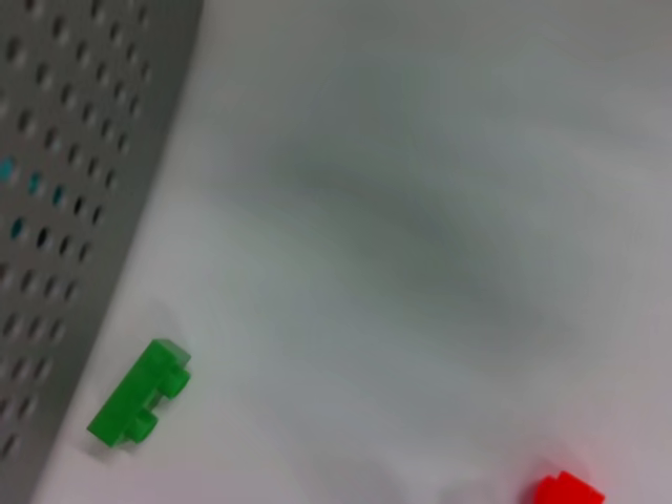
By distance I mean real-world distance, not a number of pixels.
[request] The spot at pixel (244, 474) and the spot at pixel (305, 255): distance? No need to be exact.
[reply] 69 millimetres
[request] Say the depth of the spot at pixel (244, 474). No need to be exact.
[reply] 195 millimetres
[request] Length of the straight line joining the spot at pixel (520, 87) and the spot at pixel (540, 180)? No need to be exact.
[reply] 31 millimetres
